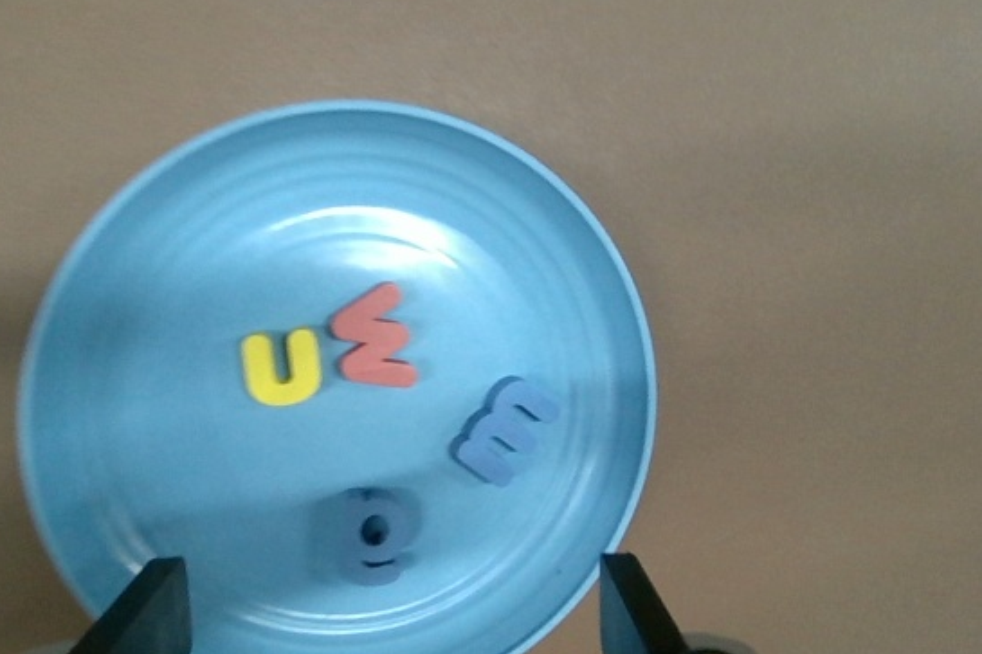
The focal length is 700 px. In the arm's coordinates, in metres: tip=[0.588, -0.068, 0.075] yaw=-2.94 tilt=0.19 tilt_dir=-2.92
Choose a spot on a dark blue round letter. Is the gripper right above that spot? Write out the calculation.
Dark blue round letter: at (370, 534)
Spot straight below the gripper: (366, 461)
Error right in the picture ≈ 0.001 m
Error up in the picture ≈ -0.027 m
Picture right, in the arm's axes = (cos(yaw), sin(yaw)) = (cos(-2.94), sin(-2.94)) = (-0.980, -0.200)
Picture up, in the arm's axes = (-sin(yaw), cos(yaw)) = (0.200, -0.980)
Move = error right × picture right + error up × picture up = 0.001 × (-0.980, -0.200) + (-0.027) × (0.200, -0.980) = (-0.006, 0.026) m
Goal = tip + move = (0.588, -0.068) + (-0.006, 0.026) = (0.582, -0.042) m
Length of the move = √((-0.006)² + 0.026²) = 0.027 m
Lined up (within 0.02 m)? 0.027 ≥ 0.02, so no
